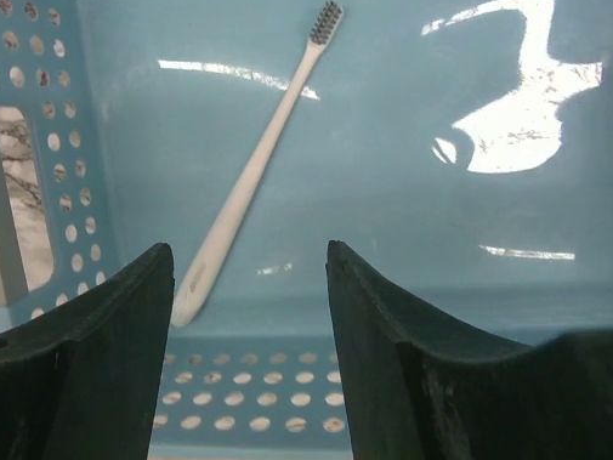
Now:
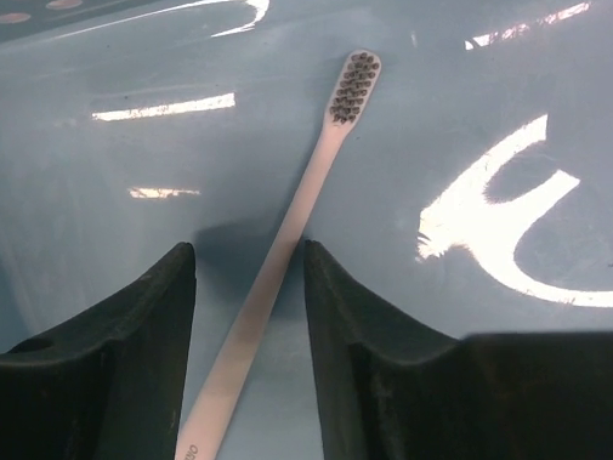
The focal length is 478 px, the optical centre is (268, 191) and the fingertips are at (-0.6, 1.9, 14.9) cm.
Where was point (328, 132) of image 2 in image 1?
[309, 50]
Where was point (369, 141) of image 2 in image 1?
[334, 60]
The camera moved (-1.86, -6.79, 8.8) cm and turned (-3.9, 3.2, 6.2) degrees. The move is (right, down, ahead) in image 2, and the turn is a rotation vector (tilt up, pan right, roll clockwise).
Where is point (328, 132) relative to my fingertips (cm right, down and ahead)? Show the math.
Same point in image 1: (309, 50)
Lens distortion: small
Without the rotation = (309, 50) rotated by (3.9, -3.2, -6.2) degrees = (265, 12)
Shift in y = 12 - 132 = -120 px
Pixels from centre = 12 - 191 = -179 px
Depth = (focal length · move down - pixels from centre · move ahead) / shift = (478 · (-6.79) - (-179) · 8.8) / (-120) = (-3245.62 - (-1575.2)) / (-120) = -1670.42 / (-120) = 13.9 cm
Right of the camera = (x - centre x) · depth / focal length = (328 - 268) · 13.9 / 478 = 1.7 cm
Down from the camera = (y - centre y) · depth / focal length = (132 - 191) · 13.9 / 478 = -1.7 cm
Offset = (right, down, depth) - fingertips = (1.7, -1.7, 13.9) - (-0.6, 1.9, 14.9) = (2.3, -3.6, -1.0) cm
Would the fingertips close on that exact spot? no
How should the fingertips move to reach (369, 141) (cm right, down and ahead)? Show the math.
Same point in image 1: (334, 60)
Lens distortion: small
Without the rotation = (334, 60) rotated by (3.9, -3.2, -6.2) degrees = (292, 20)
Shift in y = 20 - 141 = -121 px
Pixels from centre = 20 - 191 = -171 px
Depth = (focal length · move down - pixels from centre · move ahead) / shift = (478 · (-6.79) - (-171) · 8.8) / (-121) = (-3245.62 - (-1504.8)) / (-121) = -1740.82 / (-121) = 14.4 cm
Right of the camera = (x - centre x) · depth / focal length = (369 - 268) · 14.4 / 478 = 3.0 cm
Down from the camera = (y - centre y) · depth / focal length = (141 - 191) · 14.4 / 478 = -1.5 cm
Offset = (right, down, depth) - fingertips = (3.0, -1.5, 14.4) - (-0.6, 1.9, 14.9) = (3.6, -3.4, -0.5) cm
Would the fingertips close on that exact spot? no
